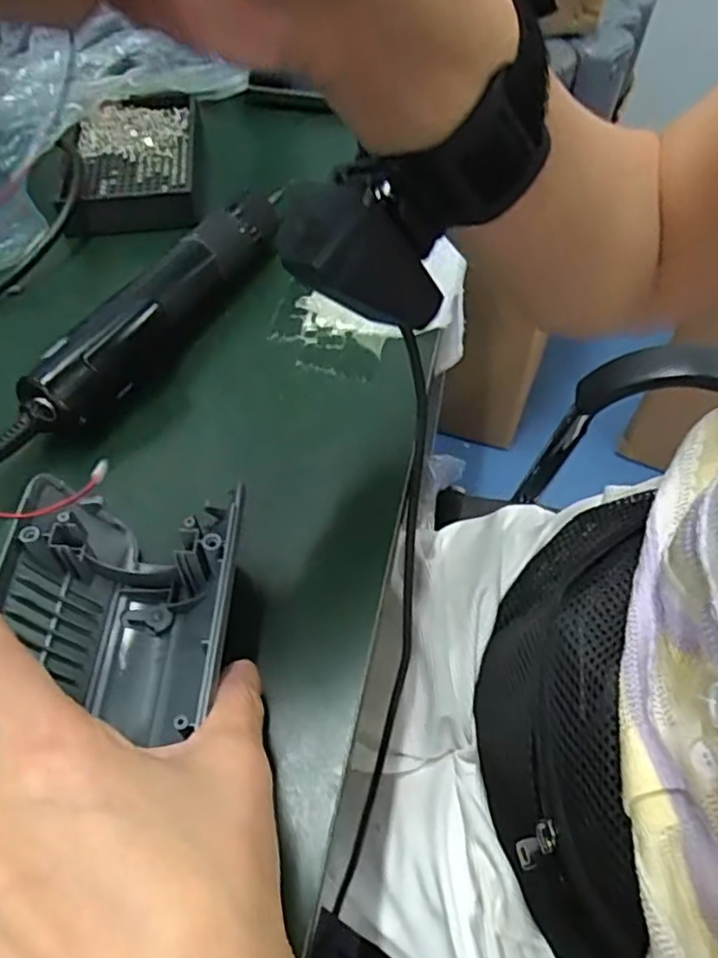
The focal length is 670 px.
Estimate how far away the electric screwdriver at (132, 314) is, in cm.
37.6
